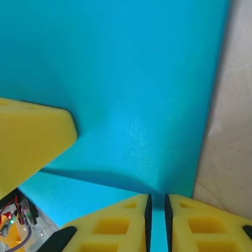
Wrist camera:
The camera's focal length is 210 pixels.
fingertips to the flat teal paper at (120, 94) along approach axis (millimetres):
14
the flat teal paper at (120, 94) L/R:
left
